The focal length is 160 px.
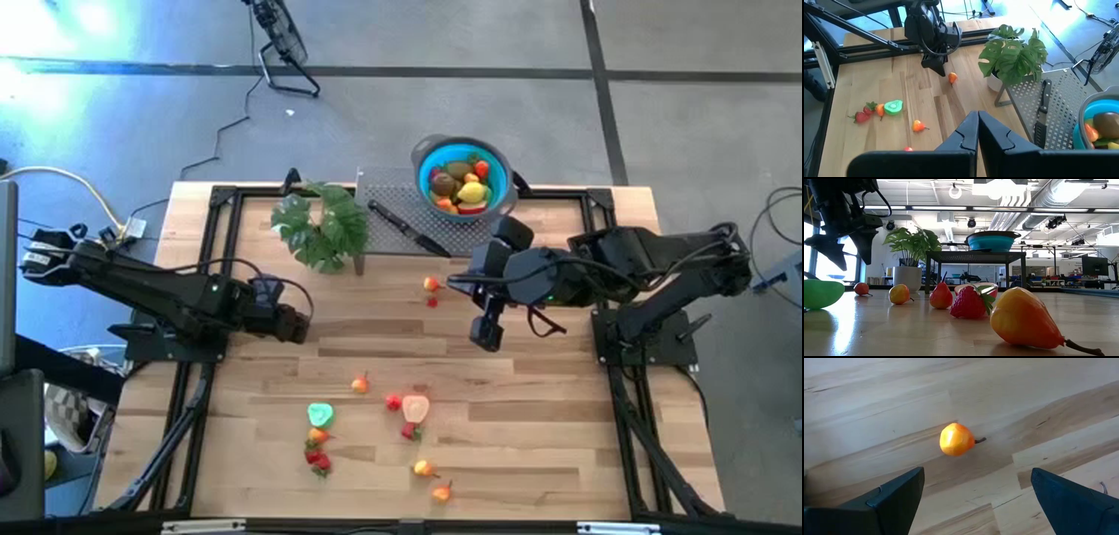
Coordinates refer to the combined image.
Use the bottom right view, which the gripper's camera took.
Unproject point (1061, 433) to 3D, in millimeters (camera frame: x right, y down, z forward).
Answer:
(124, -18, 196)

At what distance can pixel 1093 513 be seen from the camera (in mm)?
60

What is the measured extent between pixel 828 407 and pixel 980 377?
0.506 ft

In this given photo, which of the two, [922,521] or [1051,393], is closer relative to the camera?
[922,521]

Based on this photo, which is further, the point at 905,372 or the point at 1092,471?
the point at 1092,471

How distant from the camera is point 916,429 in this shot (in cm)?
16.4

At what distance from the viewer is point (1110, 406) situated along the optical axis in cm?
20.8

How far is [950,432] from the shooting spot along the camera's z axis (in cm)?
15.0

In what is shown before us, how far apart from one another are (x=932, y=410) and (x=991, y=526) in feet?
0.48

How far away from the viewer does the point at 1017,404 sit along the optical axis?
0.603 feet

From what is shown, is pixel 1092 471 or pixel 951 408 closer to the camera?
pixel 951 408

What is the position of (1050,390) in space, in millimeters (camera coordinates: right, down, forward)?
(106, -69, 191)

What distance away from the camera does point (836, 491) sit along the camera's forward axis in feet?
0.50

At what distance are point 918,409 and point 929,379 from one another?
0.03 metres

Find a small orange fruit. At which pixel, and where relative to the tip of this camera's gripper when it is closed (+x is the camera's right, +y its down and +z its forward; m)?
(957, 439), offset (-0.015, -0.026, 0.039)

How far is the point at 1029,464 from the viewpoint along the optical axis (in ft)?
0.62

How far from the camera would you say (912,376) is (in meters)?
0.16
